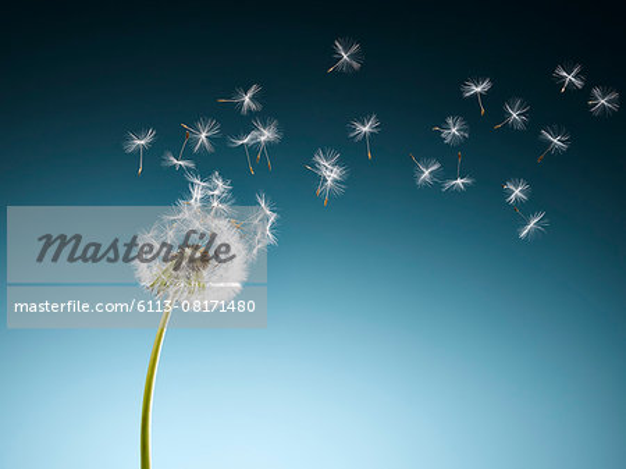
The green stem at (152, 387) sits 259mm from the camera.
